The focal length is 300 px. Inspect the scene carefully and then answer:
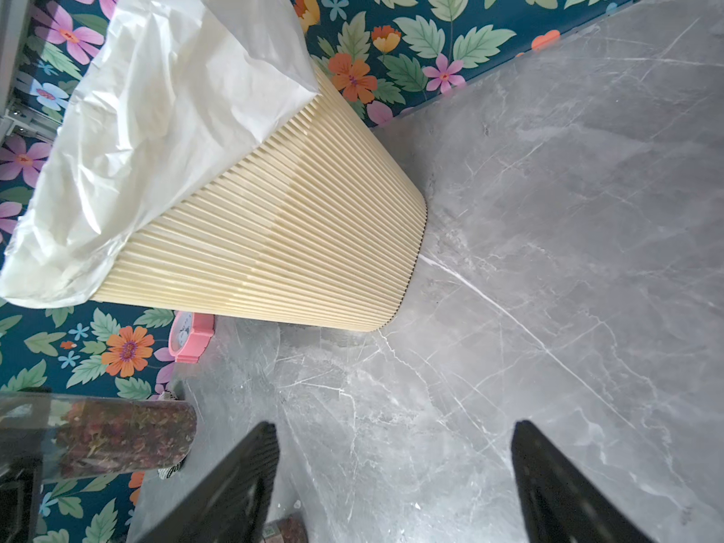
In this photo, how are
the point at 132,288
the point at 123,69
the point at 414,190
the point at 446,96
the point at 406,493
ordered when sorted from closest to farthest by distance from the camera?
the point at 123,69 < the point at 132,288 < the point at 406,493 < the point at 414,190 < the point at 446,96

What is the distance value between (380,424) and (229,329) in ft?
1.338

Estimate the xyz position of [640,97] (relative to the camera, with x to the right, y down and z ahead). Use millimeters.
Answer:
(268, -156, 268)

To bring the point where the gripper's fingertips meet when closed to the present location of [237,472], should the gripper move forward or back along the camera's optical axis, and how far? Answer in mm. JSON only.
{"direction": "back", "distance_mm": 18}

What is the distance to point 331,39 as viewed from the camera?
1.339ft

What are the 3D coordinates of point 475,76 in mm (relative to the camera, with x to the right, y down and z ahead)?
(163, -260, 417)

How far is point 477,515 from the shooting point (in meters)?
0.265

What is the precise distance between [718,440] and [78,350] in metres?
0.965

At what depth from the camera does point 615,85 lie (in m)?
0.286

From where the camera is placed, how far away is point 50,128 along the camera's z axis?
660mm

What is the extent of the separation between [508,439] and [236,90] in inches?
12.67

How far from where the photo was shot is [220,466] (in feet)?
0.252

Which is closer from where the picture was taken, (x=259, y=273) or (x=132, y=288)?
(x=132, y=288)

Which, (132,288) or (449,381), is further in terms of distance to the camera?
(449,381)

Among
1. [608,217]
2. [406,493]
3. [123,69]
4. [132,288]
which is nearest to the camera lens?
[123,69]

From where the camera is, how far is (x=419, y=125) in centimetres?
45.4

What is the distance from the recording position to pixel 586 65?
312 millimetres

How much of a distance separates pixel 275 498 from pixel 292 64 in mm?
474

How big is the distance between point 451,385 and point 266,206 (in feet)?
0.789

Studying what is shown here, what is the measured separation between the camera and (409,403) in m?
0.337

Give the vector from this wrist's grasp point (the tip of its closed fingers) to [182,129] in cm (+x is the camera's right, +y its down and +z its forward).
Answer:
(-9.9, -11.6, 6.5)

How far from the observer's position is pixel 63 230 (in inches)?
5.98

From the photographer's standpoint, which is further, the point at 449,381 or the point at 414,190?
the point at 414,190

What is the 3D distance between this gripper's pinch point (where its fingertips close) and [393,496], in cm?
28.2

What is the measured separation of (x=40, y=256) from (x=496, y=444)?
0.333 metres

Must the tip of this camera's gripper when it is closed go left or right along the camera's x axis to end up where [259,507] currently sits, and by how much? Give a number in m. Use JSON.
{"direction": "left", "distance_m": 0.037}

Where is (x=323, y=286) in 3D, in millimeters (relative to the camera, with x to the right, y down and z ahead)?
(-34, 12, 285)
